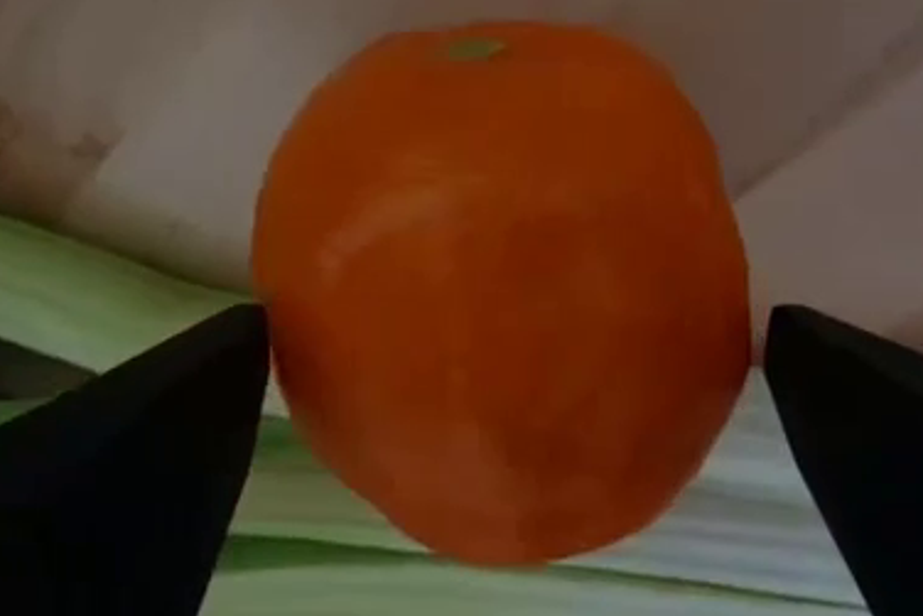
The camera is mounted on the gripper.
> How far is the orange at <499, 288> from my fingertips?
2.1 centimeters
